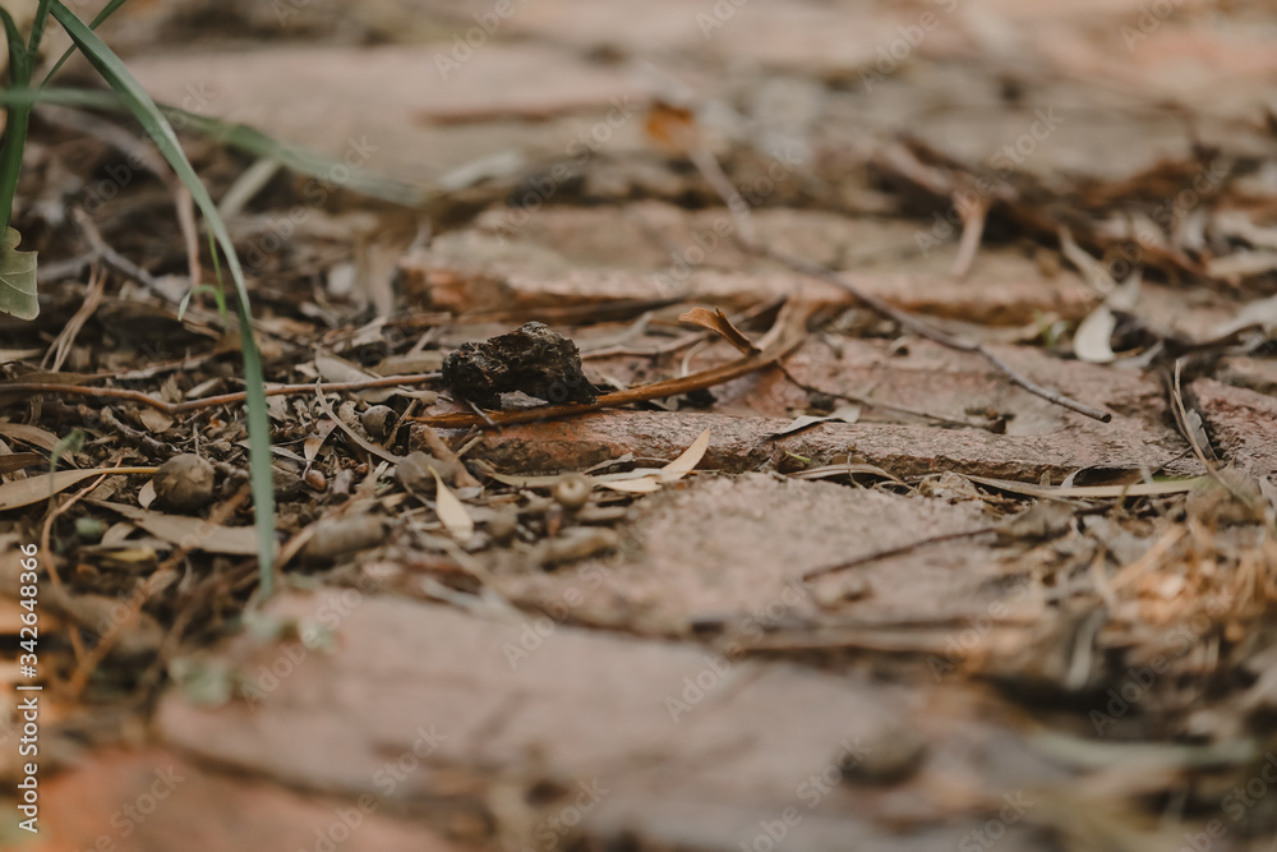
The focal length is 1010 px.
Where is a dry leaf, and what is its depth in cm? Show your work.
Location: (1093, 489)
Edge pixels: (963, 474), (1206, 482)
Size in the image = sqrt((1206 - 963)^2 + (482 - 474)^2) = 243 px
True size ≈ 5.3 cm
Depth = focal length * true size / size in the image = 1010 * 5.3 / 243 = 22.0 cm
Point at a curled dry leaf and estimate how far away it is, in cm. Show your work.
Location: (188, 530)
Edge pixels: (84, 501), (256, 548)
Size in the image = sqrt((256 - 84)^2 + (548 - 501)^2) = 178 px
True size ≈ 3.6 cm
Depth = focal length * true size / size in the image = 1010 * 3.6 / 178 = 20.4 cm
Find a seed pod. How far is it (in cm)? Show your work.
Location: (345, 538)
Edge pixels: (302, 551), (385, 525)
Size in the image = sqrt((385 - 302)^2 + (551 - 525)^2) = 87 px
True size ≈ 1.7 cm
Depth = focal length * true size / size in the image = 1010 * 1.7 / 87 = 19.7 cm
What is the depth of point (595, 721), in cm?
17.3
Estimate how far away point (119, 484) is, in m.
0.222
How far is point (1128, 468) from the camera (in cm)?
23.1
